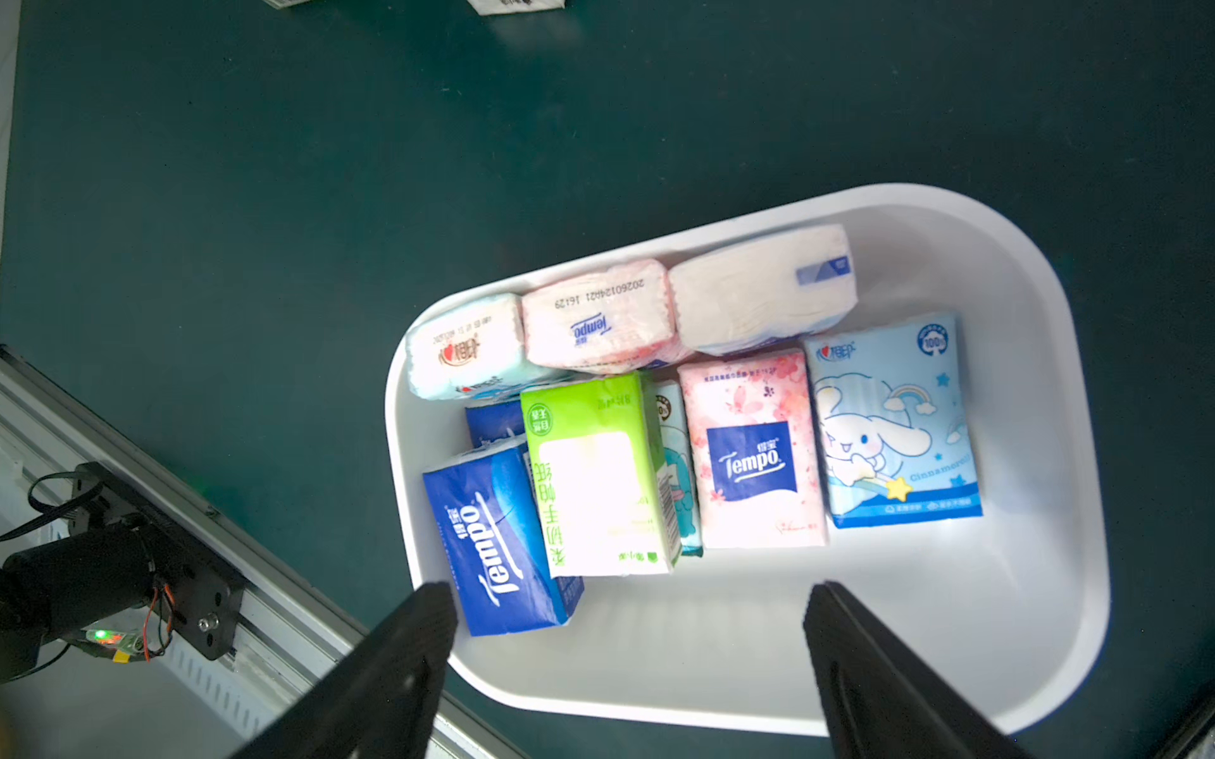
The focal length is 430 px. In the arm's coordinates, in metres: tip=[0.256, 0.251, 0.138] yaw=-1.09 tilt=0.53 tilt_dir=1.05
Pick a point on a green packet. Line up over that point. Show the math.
Green packet: pixel (609, 523)
Where the gripper would land: (691, 490)
Offset right in the picture ~ -0.028 m
Offset up in the picture ~ -0.006 m
Picture right, in the arm's axes = (cos(yaw), sin(yaw)) = (cos(-1.09), sin(-1.09)) = (0.462, -0.887)
Picture up, in the arm's axes = (-sin(yaw), cos(yaw)) = (0.887, 0.462)
Move = offset right * picture right + offset up * picture up = -0.028 * (0.462, -0.887) + (-0.006) * (0.887, 0.462) = (-0.018, 0.022) m
Goal = tip + move = (0.256, 0.251) + (-0.018, 0.022) = (0.238, 0.273) m
Distance to move = sqrt((-0.018)**2 + 0.022**2) = 0.028 m
Lined up before the move (within 0.02 m)? 0.028 >= 0.02, so no
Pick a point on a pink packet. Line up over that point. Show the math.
Pink packet: pixel (744, 396)
Where the gripper would land: (691, 490)
Offset right in the picture ~ 0.022 m
Offset up in the picture ~ 0.040 m
Picture right, in the arm's axes = (cos(yaw), sin(yaw)) = (cos(-1.09), sin(-1.09)) = (0.462, -0.887)
Picture up, in the arm's axes = (-sin(yaw), cos(yaw)) = (0.887, 0.462)
Move = offset right * picture right + offset up * picture up = 0.022 * (0.462, -0.887) + 0.040 * (0.887, 0.462) = (0.046, -0.001) m
Goal = tip + move = (0.256, 0.251) + (0.046, -0.001) = (0.302, 0.250) m
Distance to move = sqrt(0.046**2 + (-0.001)**2) = 0.046 m
Lined up before the move (within 0.02 m)? 0.046 >= 0.02, so no
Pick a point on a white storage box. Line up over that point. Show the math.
White storage box: pixel (685, 646)
Where the gripper would land: (691, 490)
Offset right in the picture ~ -0.002 m
Offset up in the picture ~ -0.067 m
Picture right, in the arm's axes = (cos(yaw), sin(yaw)) = (cos(-1.09), sin(-1.09)) = (0.462, -0.887)
Picture up, in the arm's axes = (-sin(yaw), cos(yaw)) = (0.887, 0.462)
Move = offset right * picture right + offset up * picture up = -0.002 * (0.462, -0.887) + (-0.067) * (0.887, 0.462) = (-0.060, -0.029) m
Goal = tip + move = (0.256, 0.251) + (-0.060, -0.029) = (0.196, 0.222) m
Distance to move = sqrt((-0.060)**2 + (-0.029)**2) = 0.067 m
Lined up before the move (within 0.02 m)? 0.067 >= 0.02, so no
